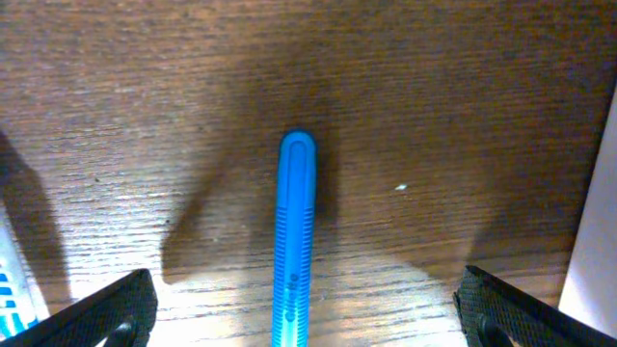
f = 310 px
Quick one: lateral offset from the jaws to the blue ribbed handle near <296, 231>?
Left 0.3 cm.
